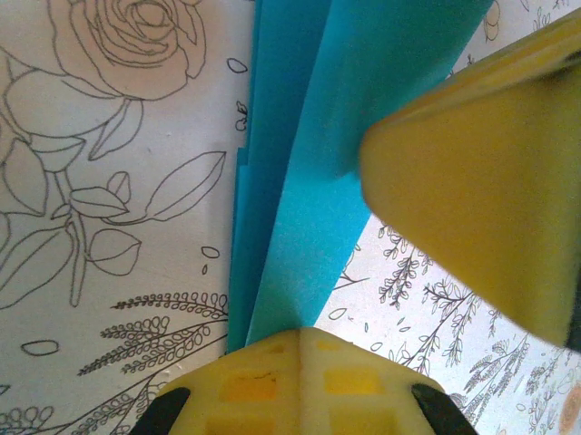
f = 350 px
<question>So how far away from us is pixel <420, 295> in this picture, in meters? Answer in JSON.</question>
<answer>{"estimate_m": 0.125}</answer>
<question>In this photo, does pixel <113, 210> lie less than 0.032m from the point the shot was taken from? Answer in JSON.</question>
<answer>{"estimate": false}</answer>
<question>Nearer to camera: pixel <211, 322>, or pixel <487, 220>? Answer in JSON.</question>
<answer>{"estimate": "pixel <487, 220>"}</answer>
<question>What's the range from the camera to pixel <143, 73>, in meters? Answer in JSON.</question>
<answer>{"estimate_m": 0.065}</answer>
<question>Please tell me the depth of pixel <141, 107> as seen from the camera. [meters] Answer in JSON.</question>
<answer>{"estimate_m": 0.066}</answer>
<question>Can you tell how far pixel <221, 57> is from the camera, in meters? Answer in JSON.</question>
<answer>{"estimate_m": 0.073}</answer>
